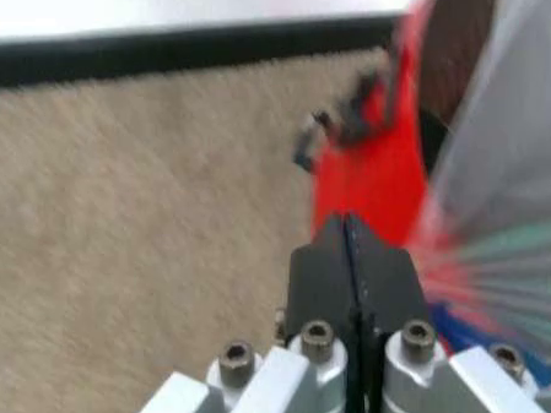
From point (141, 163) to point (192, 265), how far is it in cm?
10.9

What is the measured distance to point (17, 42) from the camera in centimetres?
43.3

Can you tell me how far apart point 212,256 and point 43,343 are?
0.17 m

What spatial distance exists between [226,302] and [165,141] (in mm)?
164

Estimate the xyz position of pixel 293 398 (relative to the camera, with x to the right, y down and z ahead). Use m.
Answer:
(0.004, 0.027, 0.074)

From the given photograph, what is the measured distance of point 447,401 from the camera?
0.07 meters

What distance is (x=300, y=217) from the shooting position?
0.48m

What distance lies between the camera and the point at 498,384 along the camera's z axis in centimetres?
6.7

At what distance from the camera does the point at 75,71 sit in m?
0.47

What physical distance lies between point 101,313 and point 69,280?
0.134 ft

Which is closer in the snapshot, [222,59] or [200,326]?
[200,326]

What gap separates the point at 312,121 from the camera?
537 mm

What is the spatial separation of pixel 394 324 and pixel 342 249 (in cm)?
3.3

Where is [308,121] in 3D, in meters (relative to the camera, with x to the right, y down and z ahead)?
(0.046, -0.084, 0.536)

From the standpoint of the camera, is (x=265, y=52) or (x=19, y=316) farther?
(x=265, y=52)

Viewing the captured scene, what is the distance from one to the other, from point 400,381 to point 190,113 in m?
0.45

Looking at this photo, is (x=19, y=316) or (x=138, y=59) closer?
(x=19, y=316)

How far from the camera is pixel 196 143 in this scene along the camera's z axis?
490 millimetres

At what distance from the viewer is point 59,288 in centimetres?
40.0

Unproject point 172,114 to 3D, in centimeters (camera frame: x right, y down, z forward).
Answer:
(-12.3, -8.2, 49.7)

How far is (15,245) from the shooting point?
1.336ft
